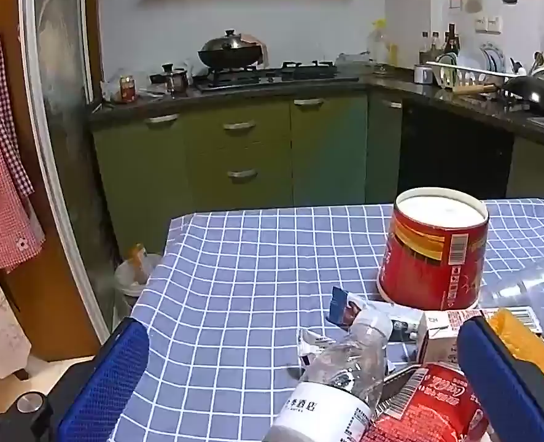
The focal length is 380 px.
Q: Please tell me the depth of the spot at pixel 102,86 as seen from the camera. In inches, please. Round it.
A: 62 inches.
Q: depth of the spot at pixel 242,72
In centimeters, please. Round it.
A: 177 centimeters.
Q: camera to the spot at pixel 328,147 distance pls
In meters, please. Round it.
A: 1.75 meters.
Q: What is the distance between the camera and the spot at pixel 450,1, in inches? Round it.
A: 64 inches.
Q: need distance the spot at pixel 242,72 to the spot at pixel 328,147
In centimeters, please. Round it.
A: 57 centimeters.
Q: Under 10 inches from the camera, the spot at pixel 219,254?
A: No.
